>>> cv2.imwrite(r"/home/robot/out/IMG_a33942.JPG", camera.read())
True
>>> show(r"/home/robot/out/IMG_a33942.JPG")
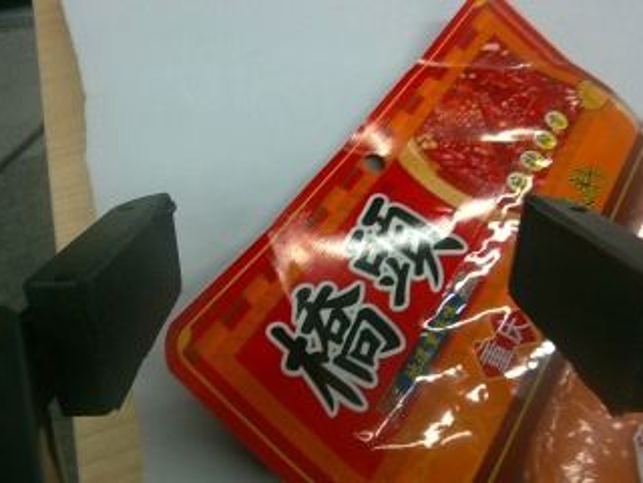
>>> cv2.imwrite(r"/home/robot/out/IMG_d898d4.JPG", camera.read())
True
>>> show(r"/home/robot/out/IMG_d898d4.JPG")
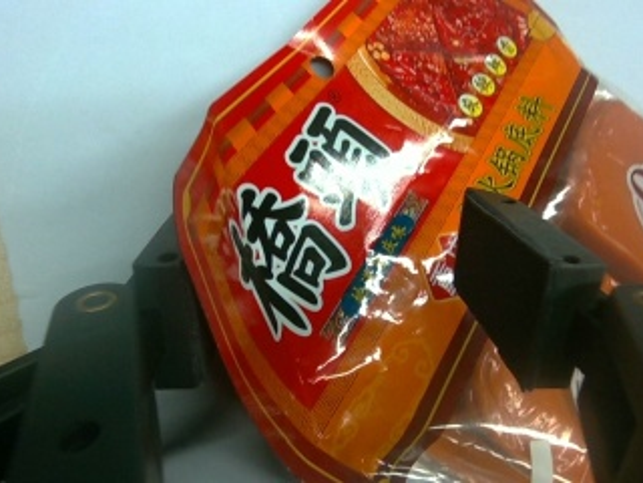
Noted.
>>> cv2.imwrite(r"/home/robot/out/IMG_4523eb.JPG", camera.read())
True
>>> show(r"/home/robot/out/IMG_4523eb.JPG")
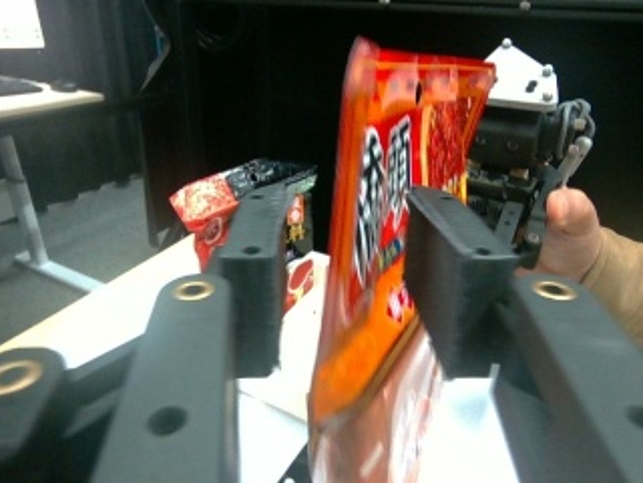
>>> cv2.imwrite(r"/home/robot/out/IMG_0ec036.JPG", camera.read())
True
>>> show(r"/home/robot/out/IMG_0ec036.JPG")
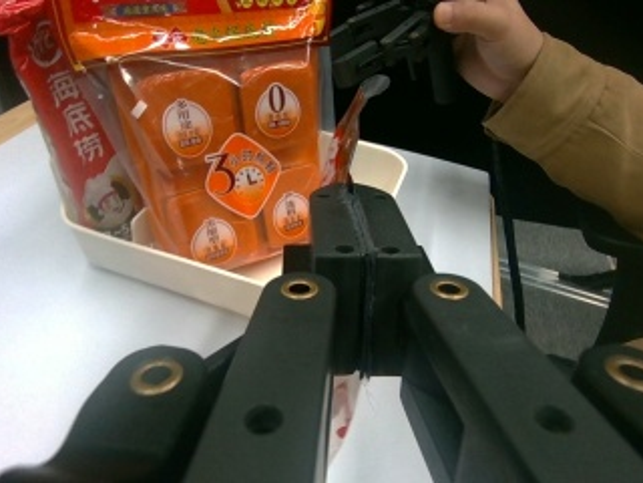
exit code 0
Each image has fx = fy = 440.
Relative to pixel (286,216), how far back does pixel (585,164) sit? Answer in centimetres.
~5.7 centimeters
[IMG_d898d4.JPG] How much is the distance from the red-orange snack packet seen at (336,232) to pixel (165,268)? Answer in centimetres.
~4.7 centimeters
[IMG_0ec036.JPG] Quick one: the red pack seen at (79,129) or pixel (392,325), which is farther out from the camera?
the red pack seen at (79,129)
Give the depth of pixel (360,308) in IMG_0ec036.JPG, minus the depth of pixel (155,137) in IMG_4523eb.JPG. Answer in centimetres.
-142.5 centimeters
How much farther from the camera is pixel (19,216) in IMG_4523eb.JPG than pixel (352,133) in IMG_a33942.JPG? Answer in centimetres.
151.7 centimeters
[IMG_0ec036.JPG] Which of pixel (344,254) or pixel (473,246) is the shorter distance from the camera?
pixel (344,254)
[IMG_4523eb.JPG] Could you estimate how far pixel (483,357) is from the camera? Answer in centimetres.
~8.3 centimeters
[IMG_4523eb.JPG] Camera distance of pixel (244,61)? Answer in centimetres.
~138.8 centimeters
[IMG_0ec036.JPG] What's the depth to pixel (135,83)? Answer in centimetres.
~26.0 centimeters
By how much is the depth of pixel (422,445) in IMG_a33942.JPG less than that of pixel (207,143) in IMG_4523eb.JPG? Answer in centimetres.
148.6 centimeters
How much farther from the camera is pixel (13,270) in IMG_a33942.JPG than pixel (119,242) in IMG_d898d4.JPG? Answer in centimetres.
80.3 centimeters
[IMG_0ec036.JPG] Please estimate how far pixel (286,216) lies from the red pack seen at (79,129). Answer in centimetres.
~15.2 centimeters
